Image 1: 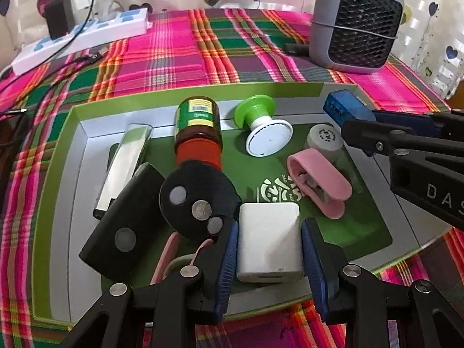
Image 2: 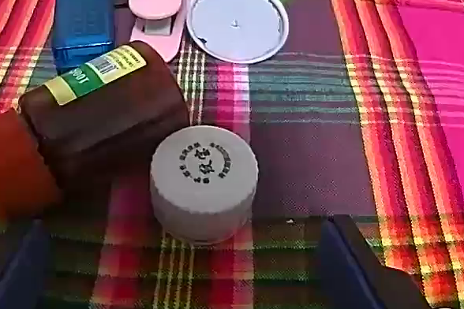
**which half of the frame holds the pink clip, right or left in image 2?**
left

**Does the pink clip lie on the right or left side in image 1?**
right

